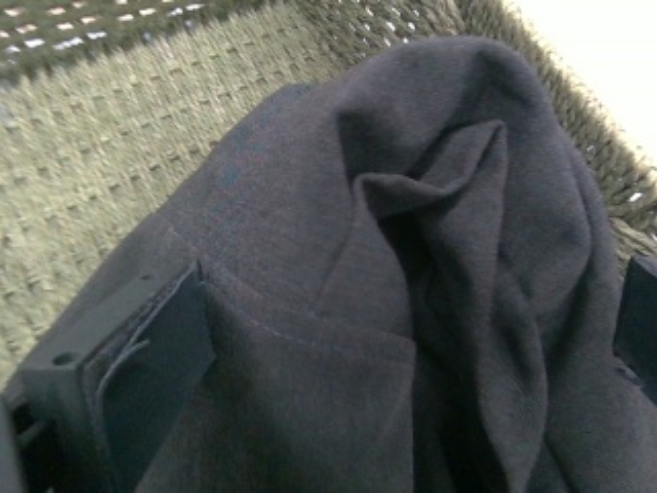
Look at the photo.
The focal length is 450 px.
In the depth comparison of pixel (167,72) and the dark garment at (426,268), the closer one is the dark garment at (426,268).
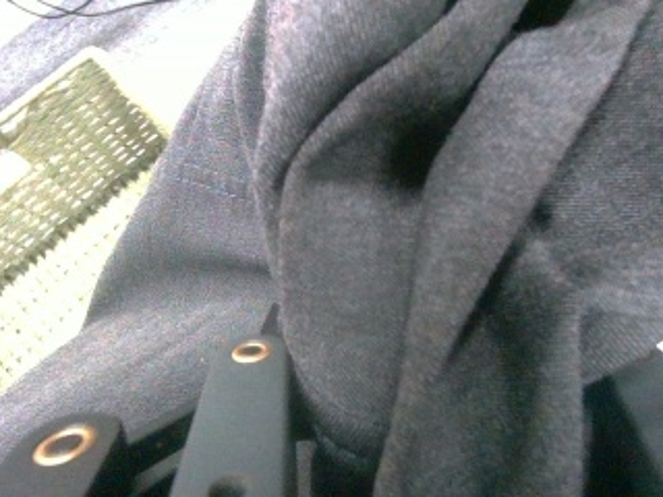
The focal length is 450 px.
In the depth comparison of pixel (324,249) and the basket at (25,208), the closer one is pixel (324,249).
